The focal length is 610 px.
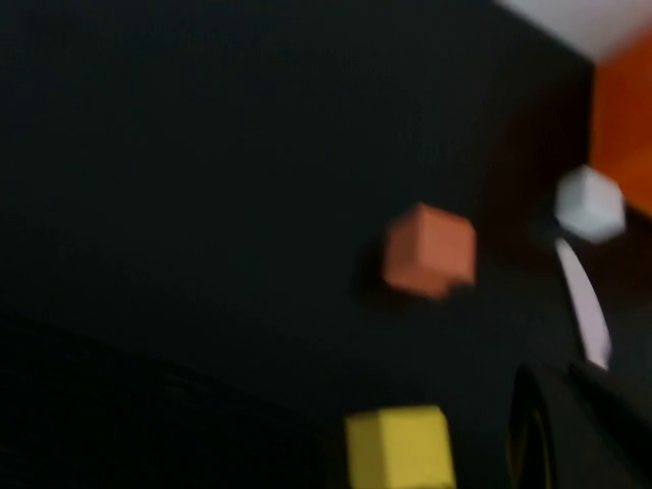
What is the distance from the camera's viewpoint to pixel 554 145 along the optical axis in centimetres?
50.6

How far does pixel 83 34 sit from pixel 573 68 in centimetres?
41.9

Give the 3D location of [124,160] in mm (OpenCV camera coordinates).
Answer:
(-107, -50, 337)

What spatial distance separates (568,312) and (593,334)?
0.024 meters

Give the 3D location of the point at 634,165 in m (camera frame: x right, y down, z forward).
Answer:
(0.236, -0.066, 0.470)

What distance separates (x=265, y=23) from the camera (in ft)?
1.383

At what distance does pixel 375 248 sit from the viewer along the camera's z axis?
1.272 ft

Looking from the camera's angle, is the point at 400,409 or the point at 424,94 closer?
the point at 400,409

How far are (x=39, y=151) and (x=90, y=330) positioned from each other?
99 millimetres

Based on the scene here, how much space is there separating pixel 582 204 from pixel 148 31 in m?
0.322

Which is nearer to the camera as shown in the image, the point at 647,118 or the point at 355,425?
the point at 355,425

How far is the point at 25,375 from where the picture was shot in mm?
275

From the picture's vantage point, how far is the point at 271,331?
335 millimetres

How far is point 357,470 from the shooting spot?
0.308 metres

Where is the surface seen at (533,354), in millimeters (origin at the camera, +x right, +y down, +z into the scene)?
(140, 67, 411)

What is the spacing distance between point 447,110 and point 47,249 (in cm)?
30.2

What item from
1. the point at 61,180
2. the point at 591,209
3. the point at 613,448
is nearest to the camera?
the point at 613,448

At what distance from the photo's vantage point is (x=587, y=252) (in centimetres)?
47.4

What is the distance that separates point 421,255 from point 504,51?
0.262m

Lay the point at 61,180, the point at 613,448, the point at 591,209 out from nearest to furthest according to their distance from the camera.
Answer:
the point at 613,448
the point at 61,180
the point at 591,209

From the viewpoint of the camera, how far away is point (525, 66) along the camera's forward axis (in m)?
0.530

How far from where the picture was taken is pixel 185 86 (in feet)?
1.225

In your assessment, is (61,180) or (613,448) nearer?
(613,448)
